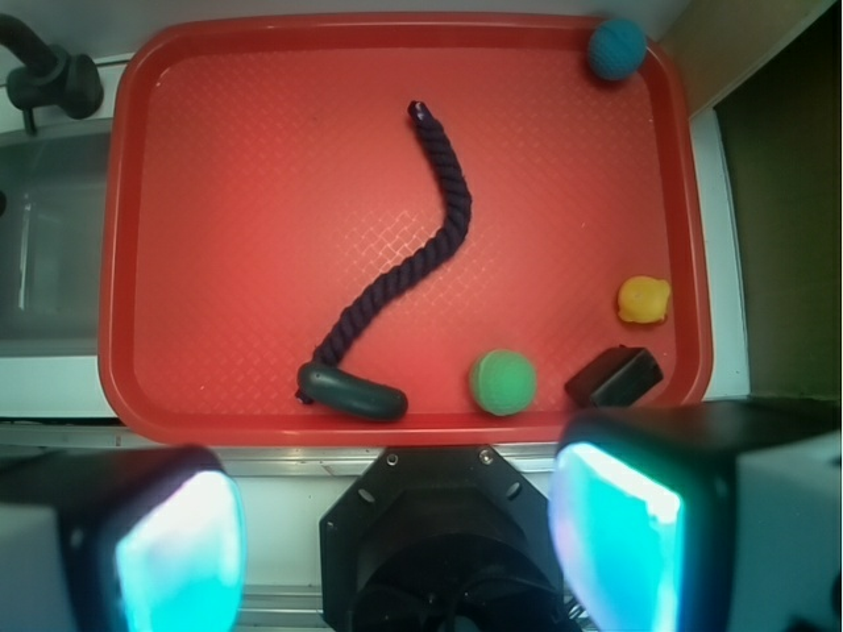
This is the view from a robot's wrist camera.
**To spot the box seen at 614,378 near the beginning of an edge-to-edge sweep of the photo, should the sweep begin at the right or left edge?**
right

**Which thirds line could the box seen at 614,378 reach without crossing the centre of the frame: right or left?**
right

